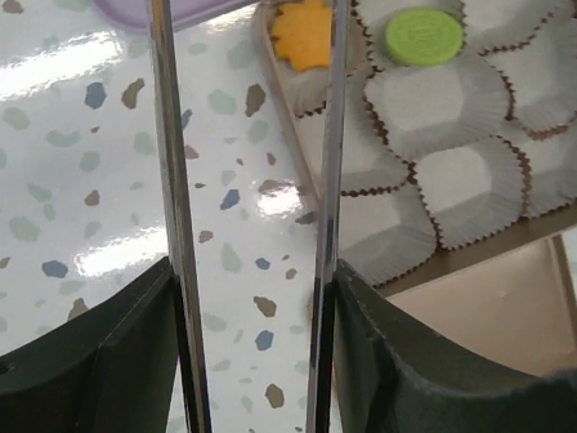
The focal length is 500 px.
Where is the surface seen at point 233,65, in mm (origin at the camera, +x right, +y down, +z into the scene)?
(-33, -92, 301)

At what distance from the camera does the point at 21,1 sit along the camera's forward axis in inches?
10.81

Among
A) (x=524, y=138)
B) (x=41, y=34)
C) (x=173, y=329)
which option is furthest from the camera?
(x=524, y=138)

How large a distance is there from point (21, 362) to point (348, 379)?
0.065 meters

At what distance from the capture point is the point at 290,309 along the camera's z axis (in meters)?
0.352

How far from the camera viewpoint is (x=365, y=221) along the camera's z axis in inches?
13.18

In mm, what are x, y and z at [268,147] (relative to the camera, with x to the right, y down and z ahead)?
(-13, -44, 318)

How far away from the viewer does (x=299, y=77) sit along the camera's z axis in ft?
0.963

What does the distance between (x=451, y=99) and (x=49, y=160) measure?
25.5 centimetres

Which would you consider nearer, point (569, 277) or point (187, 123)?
point (187, 123)

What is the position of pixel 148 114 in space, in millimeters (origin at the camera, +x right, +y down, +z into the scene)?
(-85, -63, 302)

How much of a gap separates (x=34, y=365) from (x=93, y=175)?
0.253 metres

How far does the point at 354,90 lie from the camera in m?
0.293

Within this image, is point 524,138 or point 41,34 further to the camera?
point 524,138

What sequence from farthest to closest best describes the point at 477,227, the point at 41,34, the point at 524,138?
the point at 477,227
the point at 524,138
the point at 41,34

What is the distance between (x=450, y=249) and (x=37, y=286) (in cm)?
26.6

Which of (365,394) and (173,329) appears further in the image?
(173,329)

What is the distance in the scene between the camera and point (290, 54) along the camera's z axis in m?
0.287

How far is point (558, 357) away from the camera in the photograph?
1.280 feet

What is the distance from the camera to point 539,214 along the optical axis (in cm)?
32.6

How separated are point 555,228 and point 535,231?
12 mm

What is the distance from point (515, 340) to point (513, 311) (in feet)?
0.081

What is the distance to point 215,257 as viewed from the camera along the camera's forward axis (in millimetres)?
334
